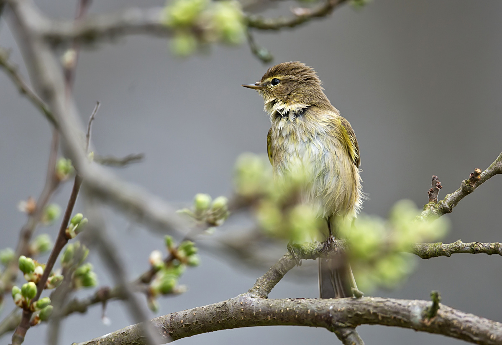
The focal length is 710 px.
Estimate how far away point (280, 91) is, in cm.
32.2
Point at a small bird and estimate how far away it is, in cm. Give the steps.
Position in the image: (316, 153)
Endpoints: (286, 63), (351, 294)
Apparent size = sqrt((351 - 286)^2 + (294 - 63)^2) = 240 px
Real size: about 10.3 cm
Distance from the camera = focal length * real size / apparent size = 710 * 10.3 / 240 = 30.5 cm
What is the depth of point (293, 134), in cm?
30.1
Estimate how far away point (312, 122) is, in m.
0.303
